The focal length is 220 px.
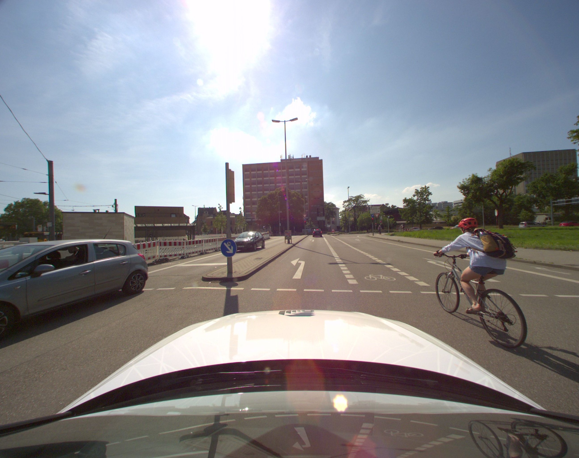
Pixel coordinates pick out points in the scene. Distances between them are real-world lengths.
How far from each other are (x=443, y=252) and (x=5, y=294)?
6734mm

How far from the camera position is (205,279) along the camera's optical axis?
6602 mm

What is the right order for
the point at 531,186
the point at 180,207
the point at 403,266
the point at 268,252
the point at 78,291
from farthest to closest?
the point at 531,186 > the point at 180,207 > the point at 268,252 > the point at 403,266 > the point at 78,291

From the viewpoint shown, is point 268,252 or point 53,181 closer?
point 268,252

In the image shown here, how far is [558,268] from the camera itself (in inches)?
304

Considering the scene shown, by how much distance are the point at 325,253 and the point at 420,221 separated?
65.2m

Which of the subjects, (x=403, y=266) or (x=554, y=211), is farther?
(x=554, y=211)

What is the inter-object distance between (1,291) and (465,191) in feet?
161

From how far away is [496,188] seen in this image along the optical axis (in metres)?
33.1

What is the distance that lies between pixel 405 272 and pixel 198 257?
11531 mm

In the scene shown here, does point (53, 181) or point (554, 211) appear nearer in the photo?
point (53, 181)

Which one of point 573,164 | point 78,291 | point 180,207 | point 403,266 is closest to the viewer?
point 78,291

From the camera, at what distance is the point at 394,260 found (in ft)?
33.4

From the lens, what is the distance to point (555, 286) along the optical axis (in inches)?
214

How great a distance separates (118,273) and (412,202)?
8711cm

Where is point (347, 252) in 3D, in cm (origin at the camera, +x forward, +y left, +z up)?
(1340, -336, -153)

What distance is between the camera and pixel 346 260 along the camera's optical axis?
406 inches

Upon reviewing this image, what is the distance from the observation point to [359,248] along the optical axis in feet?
55.1

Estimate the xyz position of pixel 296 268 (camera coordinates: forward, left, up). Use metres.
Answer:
(8.30, -0.10, -1.54)

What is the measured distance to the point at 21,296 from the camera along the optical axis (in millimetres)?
3471

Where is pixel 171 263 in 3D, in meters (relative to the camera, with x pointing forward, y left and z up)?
(11.25, 6.35, -1.84)

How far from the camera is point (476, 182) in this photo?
36.1 meters

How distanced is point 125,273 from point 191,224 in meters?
22.9
